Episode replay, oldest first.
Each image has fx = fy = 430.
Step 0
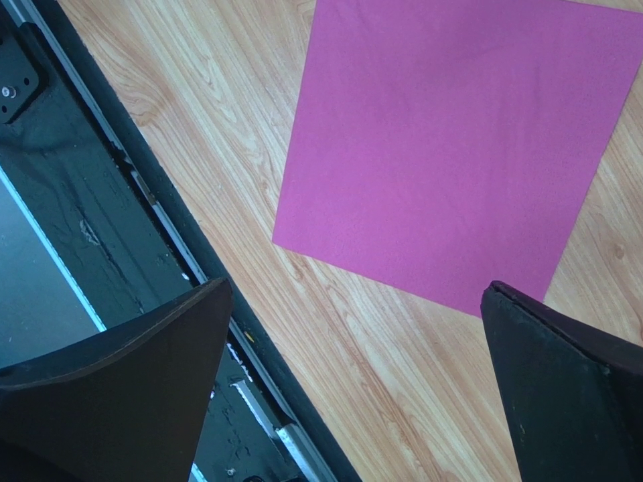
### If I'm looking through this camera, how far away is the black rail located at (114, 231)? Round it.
approx. 39 centimetres

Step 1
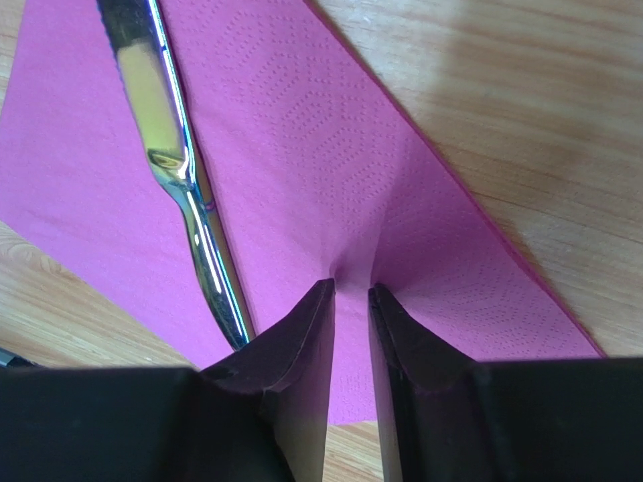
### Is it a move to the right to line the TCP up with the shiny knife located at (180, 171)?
no

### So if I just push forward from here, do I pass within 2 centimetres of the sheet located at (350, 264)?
yes

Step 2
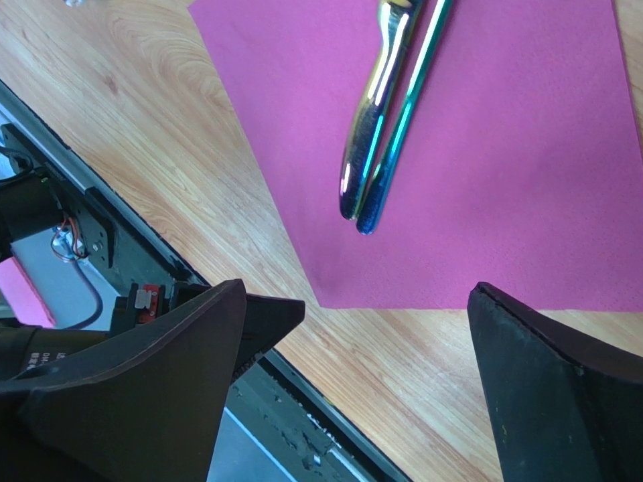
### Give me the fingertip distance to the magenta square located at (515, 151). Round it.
approx. 9 centimetres

